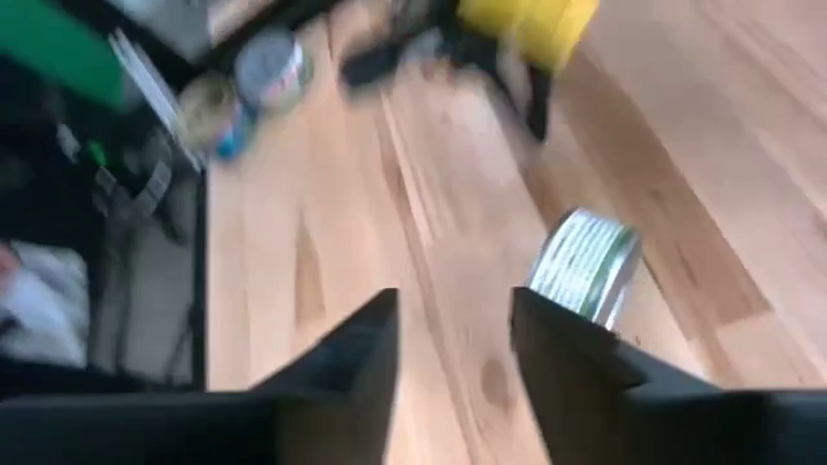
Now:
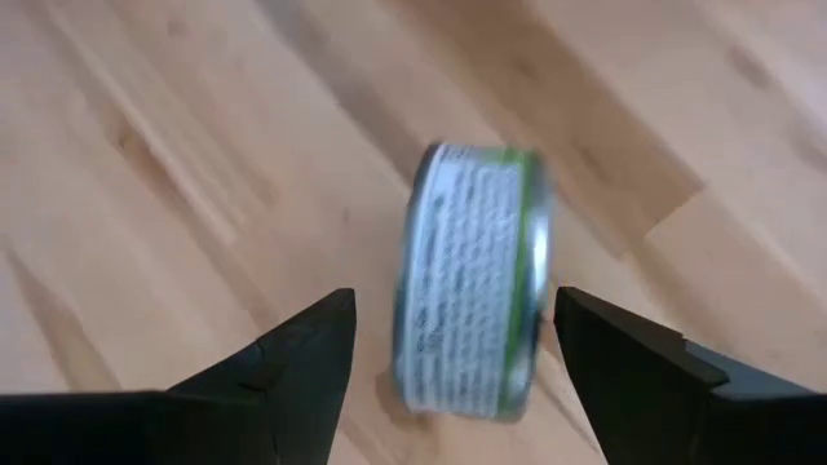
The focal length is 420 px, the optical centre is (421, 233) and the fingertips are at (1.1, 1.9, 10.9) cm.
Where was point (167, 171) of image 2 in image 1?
[406, 191]
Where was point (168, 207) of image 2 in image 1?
[398, 212]
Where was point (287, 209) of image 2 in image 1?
[471, 239]
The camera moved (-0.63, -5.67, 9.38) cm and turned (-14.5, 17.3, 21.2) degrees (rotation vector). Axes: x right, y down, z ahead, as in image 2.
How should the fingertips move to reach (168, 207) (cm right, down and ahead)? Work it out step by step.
Same point in image 1: (398, 212)
Lens distortion: small
Without the rotation = (398, 212) rotated by (14.5, -17.3, -21.2) degrees = (235, 135)
Parallax in y = 135 - 207 = -72 px
Pixels from centre = 135 - 233 = -98 px
Depth = (focal length * move down - pixels from centre * move ahead) / parallax = (420 * (-5.67) - (-98) * 9.38) / (-72) = (-2381.4 - (-919.24)) / (-72) = -1462.16 / (-72) = 20.3 cm
Right of the camera ~ -12.4 cm
Down from the camera ~ -1.3 cm
Offset = (right, down, depth) - fingertips = (-12.4, -1.3, 20.3) - (1.1, 1.9, 10.9) = (-13.5, -3.2, 9.4) cm
Would closing now pinch that exact spot? no
